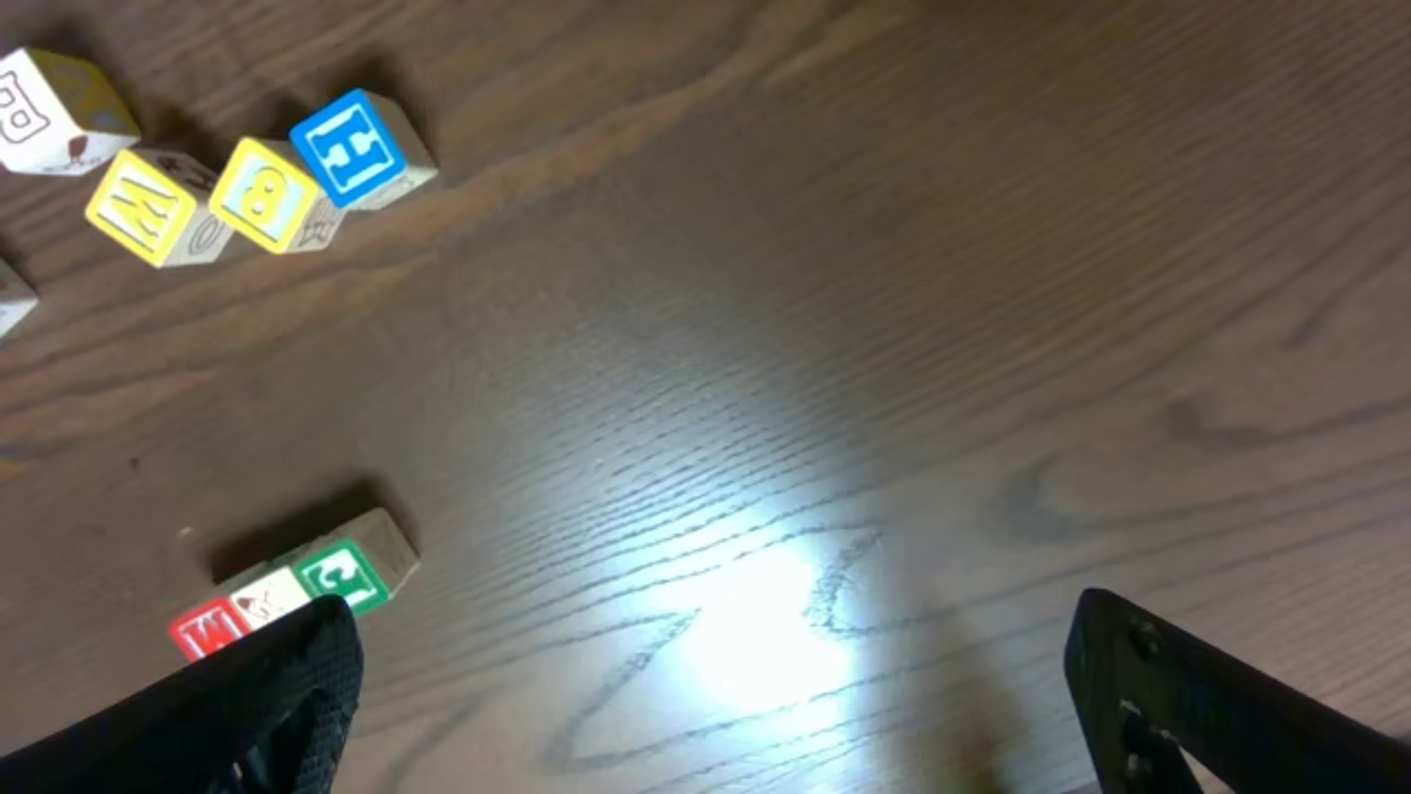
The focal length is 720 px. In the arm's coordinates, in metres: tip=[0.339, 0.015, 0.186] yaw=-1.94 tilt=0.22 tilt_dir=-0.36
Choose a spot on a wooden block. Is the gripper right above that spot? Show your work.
Wooden block: at (148, 206)
Spot straight below the gripper: (702, 381)
Gap right in the picture ≈ -0.191 m
Gap up in the picture ≈ 0.066 m
Picture right, in the arm's axes = (cos(yaw), sin(yaw)) = (cos(-1.94), sin(-1.94)) = (-0.361, -0.933)
Picture up, in the arm's axes = (-sin(yaw), cos(yaw)) = (0.933, -0.361)
Move = gap right × picture right + gap up × picture up = -0.191 × (-0.361, -0.933) + 0.066 × (0.933, -0.361) = (0.131, 0.154) m
New position = tip + move = (0.339, 0.015) + (0.131, 0.154) = (0.470, 0.169) m
Distance to move = √(0.131² + 0.154²) = 0.202 m
Lined up (within 0.02 m)? 0.202 ≥ 0.02, so no
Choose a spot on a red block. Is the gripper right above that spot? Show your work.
Red block: at (212, 625)
Spot straight below the gripper: (702, 381)
Gap right in the picture ≈ -0.194 m
Gap up in the picture ≈ -0.097 m
Picture right, in the arm's axes = (cos(yaw), sin(yaw)) = (cos(-1.94), sin(-1.94)) = (-0.361, -0.933)
Picture up, in the arm's axes = (-sin(yaw), cos(yaw)) = (0.933, -0.361)
Move = gap right × picture right + gap up × picture up = -0.194 × (-0.361, -0.933) + (-0.097) × (0.933, -0.361) = (-0.020, 0.216) m
New position = tip + move = (0.339, 0.015) + (-0.020, 0.216) = (0.319, 0.231) m
Distance to move = √((-0.020)² + 0.216²) = 0.217 m
Lined up (within 0.02 m)? 0.217 ≥ 0.02, so no
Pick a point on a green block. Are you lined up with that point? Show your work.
Green block: at (336, 572)
Spot straight below the gripper: (702, 381)
Gap right in the picture ≈ -0.142 m
Gap up in the picture ≈ -0.072 m
Picture right, in the arm's axes = (cos(yaw), sin(yaw)) = (cos(-1.94), sin(-1.94)) = (-0.361, -0.933)
Picture up, in the arm's axes = (-sin(yaw), cos(yaw)) = (0.933, -0.361)
Move = gap right × picture right + gap up × picture up = -0.142 × (-0.361, -0.933) + (-0.072) × (0.933, -0.361) = (-0.016, 0.158) m
New position = tip + move = (0.339, 0.015) + (-0.016, 0.158) = (0.323, 0.173) m
Distance to move = √((-0.016)² + 0.158²) = 0.159 m
Lined up (within 0.02 m)? 0.159 ≥ 0.02, so no
